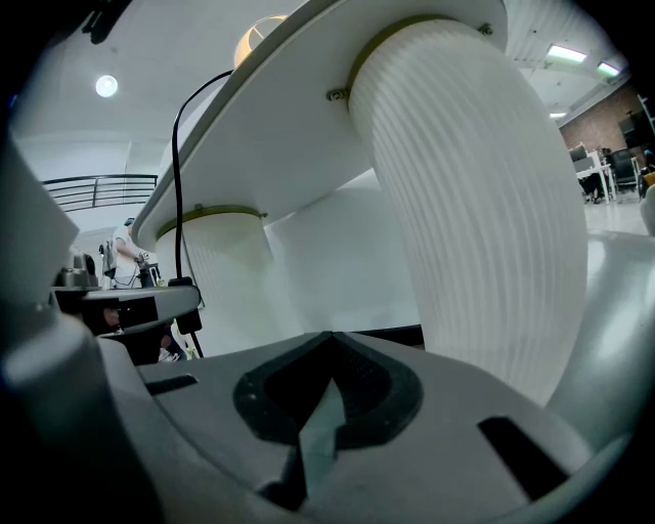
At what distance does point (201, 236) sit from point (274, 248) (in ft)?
1.578

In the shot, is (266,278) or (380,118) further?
(266,278)

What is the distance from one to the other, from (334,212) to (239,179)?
1.301 feet

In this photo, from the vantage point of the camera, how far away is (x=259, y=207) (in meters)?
0.505

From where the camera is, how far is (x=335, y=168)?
1.376ft

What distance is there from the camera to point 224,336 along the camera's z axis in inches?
13.16

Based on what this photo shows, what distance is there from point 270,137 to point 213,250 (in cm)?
30.4

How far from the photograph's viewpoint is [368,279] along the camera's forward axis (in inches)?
24.65

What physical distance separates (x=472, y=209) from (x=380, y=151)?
4.99 inches

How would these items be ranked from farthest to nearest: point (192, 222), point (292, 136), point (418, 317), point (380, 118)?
point (418, 317) > point (192, 222) > point (292, 136) > point (380, 118)

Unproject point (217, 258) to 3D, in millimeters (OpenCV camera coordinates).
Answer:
(-298, 2, 350)

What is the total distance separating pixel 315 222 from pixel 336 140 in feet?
1.342

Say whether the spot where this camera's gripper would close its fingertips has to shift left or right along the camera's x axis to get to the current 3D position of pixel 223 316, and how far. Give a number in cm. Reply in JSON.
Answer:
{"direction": "left", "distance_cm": 27.5}

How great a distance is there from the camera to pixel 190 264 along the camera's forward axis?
12.42 inches

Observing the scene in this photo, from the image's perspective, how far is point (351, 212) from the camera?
1.986 ft

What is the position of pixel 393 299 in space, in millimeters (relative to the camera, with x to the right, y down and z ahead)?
(250, 171, 595)

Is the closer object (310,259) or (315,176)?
(315,176)

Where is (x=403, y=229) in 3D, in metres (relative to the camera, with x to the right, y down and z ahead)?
(0.094, -0.036, 0.191)

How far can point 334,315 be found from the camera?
733 mm

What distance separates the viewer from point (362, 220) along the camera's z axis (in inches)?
23.40

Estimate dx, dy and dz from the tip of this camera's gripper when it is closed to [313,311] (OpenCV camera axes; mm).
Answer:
(-89, 230, 674)

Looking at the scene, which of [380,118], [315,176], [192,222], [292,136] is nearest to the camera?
[380,118]

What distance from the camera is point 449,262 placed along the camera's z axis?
5.11 inches

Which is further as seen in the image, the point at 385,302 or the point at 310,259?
the point at 310,259

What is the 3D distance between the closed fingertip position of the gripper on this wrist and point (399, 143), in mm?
189

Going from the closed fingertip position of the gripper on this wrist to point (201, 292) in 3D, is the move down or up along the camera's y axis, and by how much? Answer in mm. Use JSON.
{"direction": "down", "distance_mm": 36}

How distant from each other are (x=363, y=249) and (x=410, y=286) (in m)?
0.236
